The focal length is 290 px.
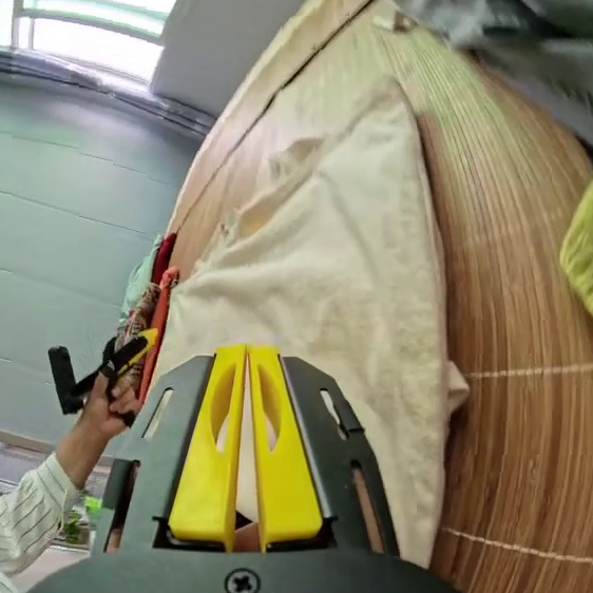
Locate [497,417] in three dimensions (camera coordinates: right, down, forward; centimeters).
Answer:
(9.5, 4.9, 11.1)

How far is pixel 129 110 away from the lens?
6.972 ft

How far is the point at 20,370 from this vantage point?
4.055 feet

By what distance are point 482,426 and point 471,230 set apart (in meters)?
0.11

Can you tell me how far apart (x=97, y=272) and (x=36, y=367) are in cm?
77.1

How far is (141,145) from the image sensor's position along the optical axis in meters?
2.21

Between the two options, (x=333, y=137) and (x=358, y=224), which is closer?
(x=358, y=224)

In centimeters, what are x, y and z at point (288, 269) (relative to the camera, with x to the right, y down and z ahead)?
(-0.7, -2.7, 29.0)

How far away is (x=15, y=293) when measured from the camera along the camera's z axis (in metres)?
1.34

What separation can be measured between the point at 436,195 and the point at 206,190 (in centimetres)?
90.1

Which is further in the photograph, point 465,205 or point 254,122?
point 254,122

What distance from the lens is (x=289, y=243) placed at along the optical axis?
0.32 metres

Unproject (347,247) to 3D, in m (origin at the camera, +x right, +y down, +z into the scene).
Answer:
(0.039, -0.037, 0.222)

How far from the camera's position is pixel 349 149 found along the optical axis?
260mm

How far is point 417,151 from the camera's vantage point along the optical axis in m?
0.20

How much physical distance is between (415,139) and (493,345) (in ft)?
0.51

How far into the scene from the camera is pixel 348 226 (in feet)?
0.74

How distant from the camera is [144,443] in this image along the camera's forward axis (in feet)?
0.21

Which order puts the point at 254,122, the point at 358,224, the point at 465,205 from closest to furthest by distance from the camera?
the point at 465,205
the point at 358,224
the point at 254,122

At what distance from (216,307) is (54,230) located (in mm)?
2025

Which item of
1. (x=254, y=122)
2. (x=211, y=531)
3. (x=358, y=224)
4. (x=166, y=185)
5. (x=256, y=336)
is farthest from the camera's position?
(x=166, y=185)

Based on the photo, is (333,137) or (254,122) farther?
(254,122)

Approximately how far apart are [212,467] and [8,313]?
2.15 m
